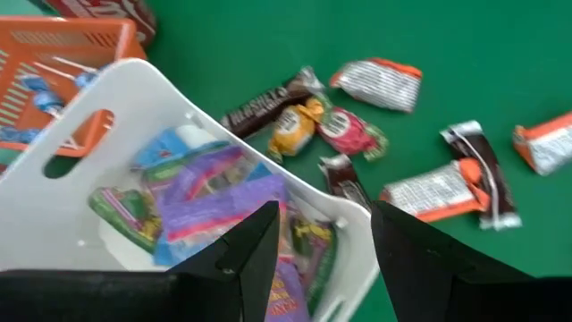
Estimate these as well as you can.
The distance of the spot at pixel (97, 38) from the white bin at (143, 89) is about 9 centimeters.
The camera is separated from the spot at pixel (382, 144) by 20 centimeters.
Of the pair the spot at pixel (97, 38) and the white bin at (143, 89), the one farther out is the spot at pixel (97, 38).
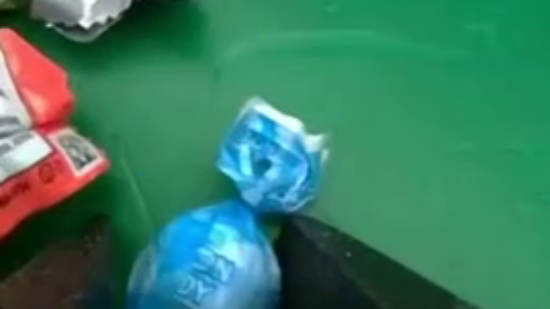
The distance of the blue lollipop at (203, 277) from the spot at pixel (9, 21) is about 6 centimeters.
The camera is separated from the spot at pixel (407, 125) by 12 centimeters.
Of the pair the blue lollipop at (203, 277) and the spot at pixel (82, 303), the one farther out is the blue lollipop at (203, 277).
